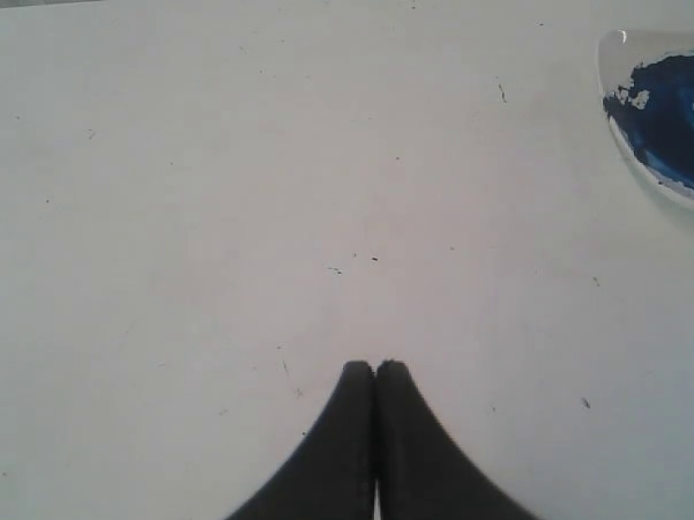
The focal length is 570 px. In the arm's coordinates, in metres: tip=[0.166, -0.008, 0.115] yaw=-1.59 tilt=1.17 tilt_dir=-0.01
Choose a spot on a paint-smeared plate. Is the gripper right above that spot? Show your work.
Paint-smeared plate: at (617, 127)
Spot straight below the gripper: below the image
Error right in the image ≈ 0.155 m
Error up in the image ≈ 0.252 m
Image right, in the arm's axes = (cos(yaw), sin(yaw)) = (cos(-1.59), sin(-1.59)) = (-0.019, -1.000)
Image up, in the arm's axes = (-sin(yaw), cos(yaw)) = (1.000, -0.019)
Move = error right × image right + error up × image up = 0.155 × (-0.019, -1.000) + 0.252 × (1.000, -0.019) = (0.249, -0.160) m
Goal = tip + move = (0.166, -0.008) + (0.249, -0.160) = (0.415, -0.168) m
Length of the move = √(0.249² + (-0.160)²) = 0.296 m
Lined up (within 0.02 m)? 0.296 ≥ 0.02, so no
